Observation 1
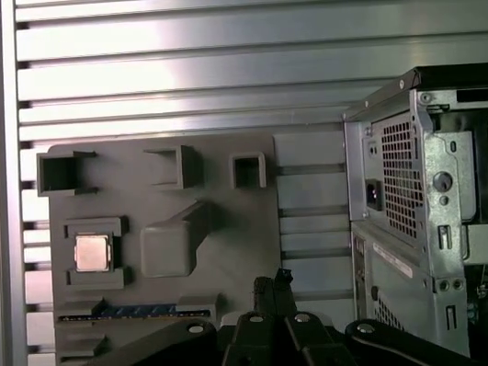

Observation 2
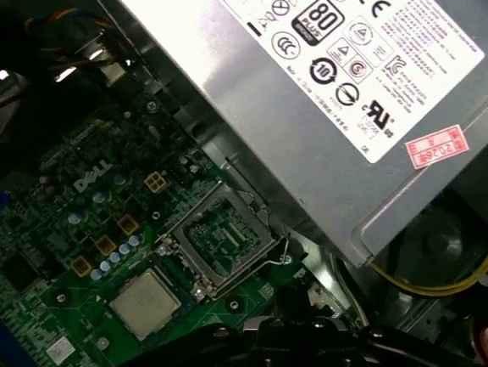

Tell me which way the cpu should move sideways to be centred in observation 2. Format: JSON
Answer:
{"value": "right"}
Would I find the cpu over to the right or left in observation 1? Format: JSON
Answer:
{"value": "left"}
